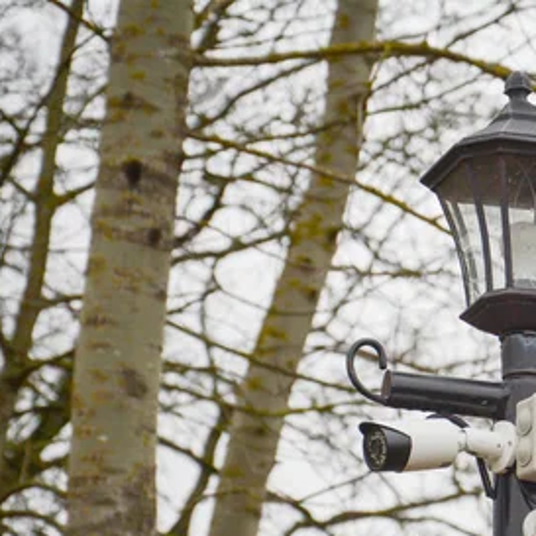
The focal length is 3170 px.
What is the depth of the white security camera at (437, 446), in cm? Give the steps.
Endpoints: (362, 444), (515, 445)
Real span ≈ 32.5 cm
Span in the image = √((515 − 362)² + (445 − 444)²) = 153 px
Distance from the camera = focal length × real span ÷ span in the image = 3170 × 32.5 ÷ 153 = 673.4 cm
